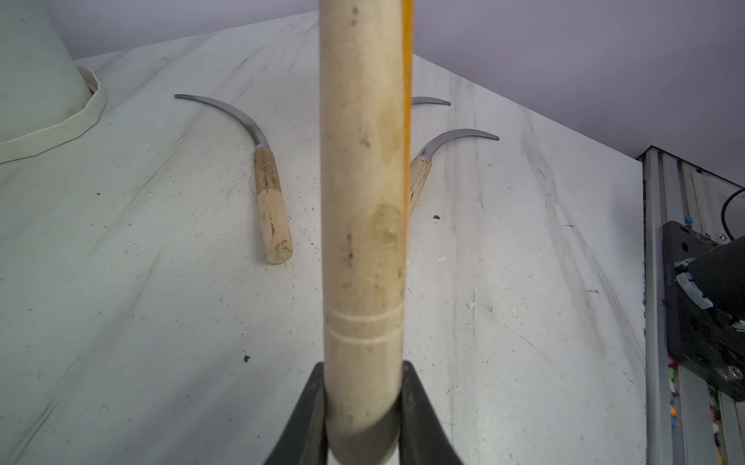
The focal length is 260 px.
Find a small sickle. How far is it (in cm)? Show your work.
Pixel: (362, 201)
Edge pixels: (321, 232), (407, 232)
Apparent span = 407 - 321 = 86 px
True span ~ 2.0 cm
Distance from the camera = focal length * true span / apparent span = 260 * 2.0 / 86 = 6.0 cm
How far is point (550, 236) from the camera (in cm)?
29.6
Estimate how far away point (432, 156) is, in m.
0.344
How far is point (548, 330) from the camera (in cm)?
22.8
